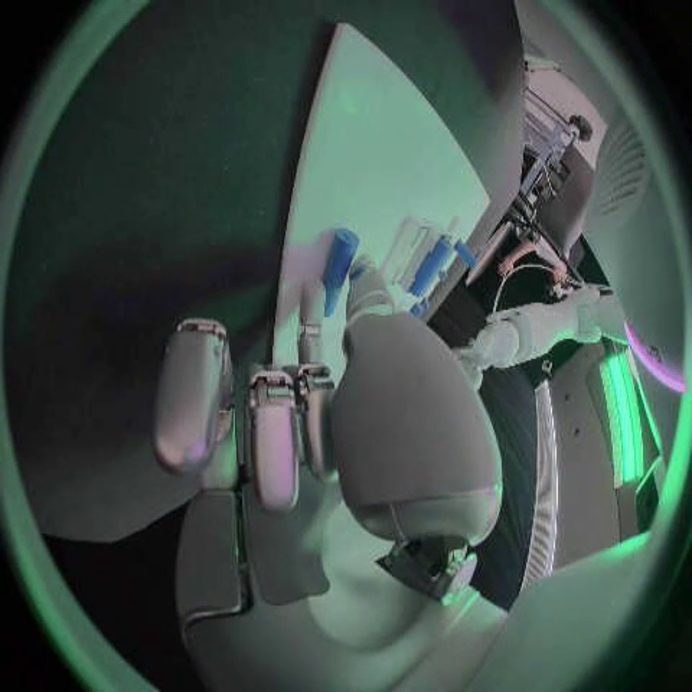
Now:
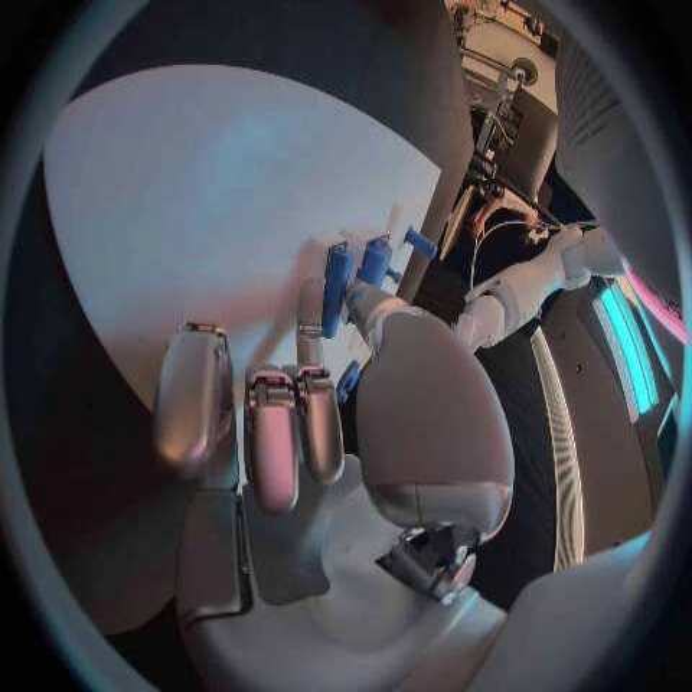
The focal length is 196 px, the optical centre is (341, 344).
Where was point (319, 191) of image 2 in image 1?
[424, 182]
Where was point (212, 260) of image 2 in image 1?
[366, 190]
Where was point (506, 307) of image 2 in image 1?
[521, 337]
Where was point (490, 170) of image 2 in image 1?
[530, 214]
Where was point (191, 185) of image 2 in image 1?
[379, 137]
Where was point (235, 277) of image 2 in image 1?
[370, 211]
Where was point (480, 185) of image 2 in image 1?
[518, 224]
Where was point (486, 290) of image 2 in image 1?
[506, 317]
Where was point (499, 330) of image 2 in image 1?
[511, 355]
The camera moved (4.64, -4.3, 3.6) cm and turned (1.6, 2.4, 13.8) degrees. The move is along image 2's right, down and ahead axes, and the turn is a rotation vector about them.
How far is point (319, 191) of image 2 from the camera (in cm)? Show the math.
Match in image 1: (424, 182)
Lens distortion: too large to triangulate
Depth by eye ≈ 9.5 cm
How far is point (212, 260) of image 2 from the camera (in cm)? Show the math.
Match in image 1: (366, 190)
Lens distortion: too large to triangulate
Depth by eye ≈ 6.8 cm
